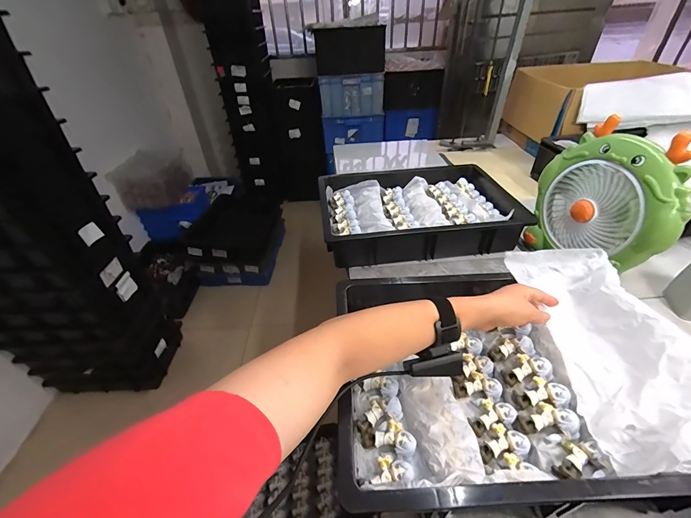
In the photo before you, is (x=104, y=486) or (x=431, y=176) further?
(x=431, y=176)

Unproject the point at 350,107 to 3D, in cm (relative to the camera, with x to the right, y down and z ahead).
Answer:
(3.7, -106.0, 217.2)

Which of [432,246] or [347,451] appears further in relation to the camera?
[432,246]

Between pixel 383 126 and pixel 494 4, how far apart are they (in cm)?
86.8

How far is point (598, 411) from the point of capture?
0.363m

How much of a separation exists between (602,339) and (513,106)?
103.6cm

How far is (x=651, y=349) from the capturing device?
369mm

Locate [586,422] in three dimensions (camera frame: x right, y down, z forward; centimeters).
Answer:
(28.0, 19.0, 36.1)

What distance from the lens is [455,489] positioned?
0.940ft

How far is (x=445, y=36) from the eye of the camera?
226.0cm

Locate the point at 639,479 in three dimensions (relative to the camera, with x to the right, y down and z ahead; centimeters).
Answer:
(27.5, 20.6, 29.0)

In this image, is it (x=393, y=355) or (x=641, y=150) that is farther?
(x=641, y=150)

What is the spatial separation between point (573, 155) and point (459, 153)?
0.627m

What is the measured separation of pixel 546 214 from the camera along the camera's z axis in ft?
2.156

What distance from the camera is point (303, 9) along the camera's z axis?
2.214 meters

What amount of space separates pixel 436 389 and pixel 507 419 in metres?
0.090

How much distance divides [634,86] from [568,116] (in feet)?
0.539

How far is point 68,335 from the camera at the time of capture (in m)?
1.210

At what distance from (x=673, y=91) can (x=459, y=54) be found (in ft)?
3.738

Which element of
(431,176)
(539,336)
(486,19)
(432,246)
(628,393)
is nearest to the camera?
(628,393)

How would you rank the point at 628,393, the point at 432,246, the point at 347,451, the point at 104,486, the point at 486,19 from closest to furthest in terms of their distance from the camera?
the point at 104,486
the point at 347,451
the point at 628,393
the point at 432,246
the point at 486,19

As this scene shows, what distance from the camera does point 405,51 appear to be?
7.834 feet

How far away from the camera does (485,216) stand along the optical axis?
700 millimetres
